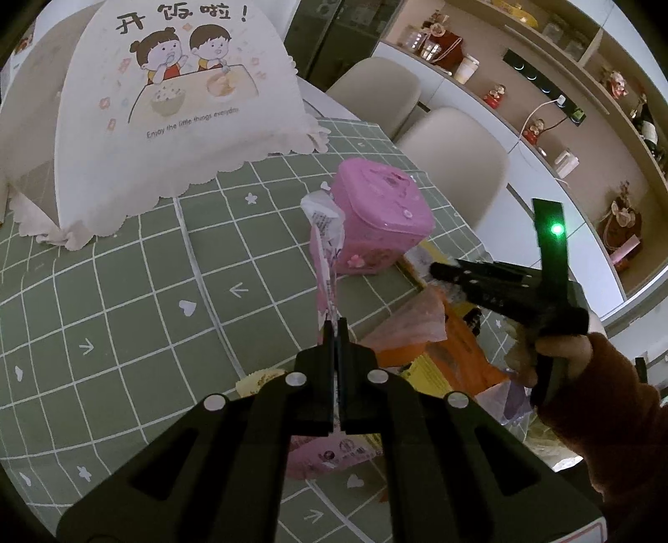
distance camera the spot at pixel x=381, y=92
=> 84.5 centimetres
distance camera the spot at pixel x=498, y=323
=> 31.7 centimetres
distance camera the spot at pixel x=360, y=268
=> 24.0 centimetres
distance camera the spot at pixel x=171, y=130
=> 20.3 centimetres
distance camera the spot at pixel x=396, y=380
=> 7.5 centimetres
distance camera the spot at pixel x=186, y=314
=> 17.4 centimetres
